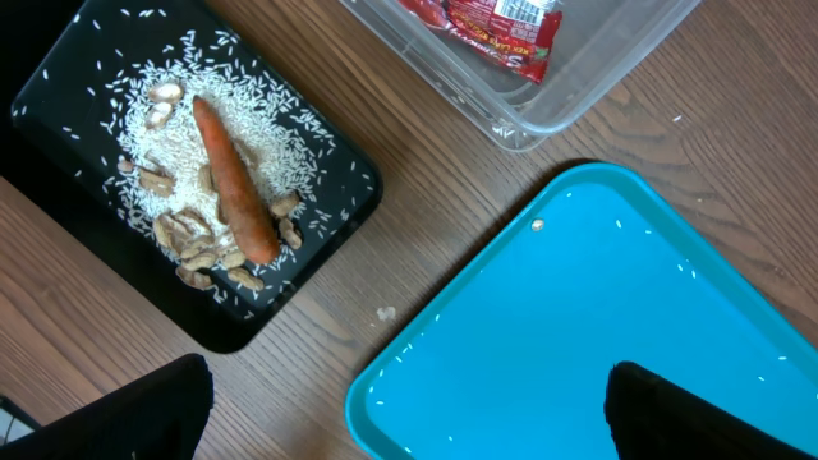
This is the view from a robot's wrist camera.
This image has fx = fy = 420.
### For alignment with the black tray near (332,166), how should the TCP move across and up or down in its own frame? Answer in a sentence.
The gripper should go 6cm left and 2cm down.

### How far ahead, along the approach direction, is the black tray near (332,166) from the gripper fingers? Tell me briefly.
23cm in the pointing direction.

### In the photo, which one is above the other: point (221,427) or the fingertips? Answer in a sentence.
The fingertips appear above point (221,427) in the photo.

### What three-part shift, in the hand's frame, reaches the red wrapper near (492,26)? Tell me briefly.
Roughly 5cm right, 7cm up and 23cm forward.

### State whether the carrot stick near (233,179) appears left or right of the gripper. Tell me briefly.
Left, judging by the image.

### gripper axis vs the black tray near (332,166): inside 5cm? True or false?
false

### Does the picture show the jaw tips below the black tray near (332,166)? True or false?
True.

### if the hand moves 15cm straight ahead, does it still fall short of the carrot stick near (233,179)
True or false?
true

